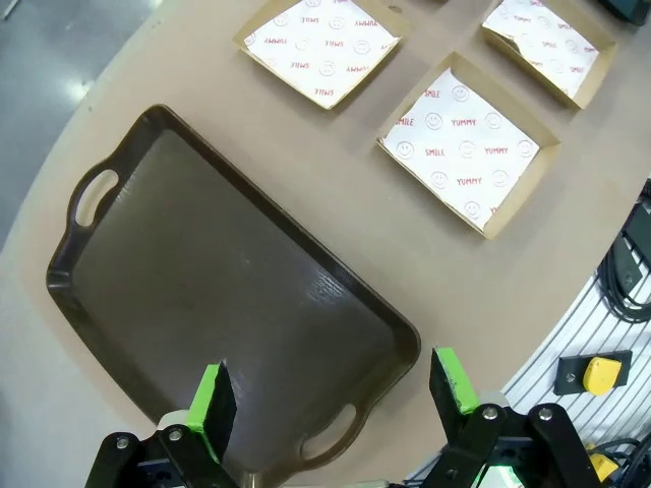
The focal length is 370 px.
Seen from the camera, the point at (72, 33) lies at a depth of one hundred fourteen centimetres.
Of the point at (516, 144) and the point at (106, 20), the one sitting further away is the point at (106, 20).
Of the point at (511, 313) and the point at (459, 391), the more distant from the viewpoint is the point at (511, 313).
The camera sees the point at (293, 22) at a depth of thirty-six centimetres.
The estimated depth of the point at (502, 350) from the camera is thirty-four centimetres.
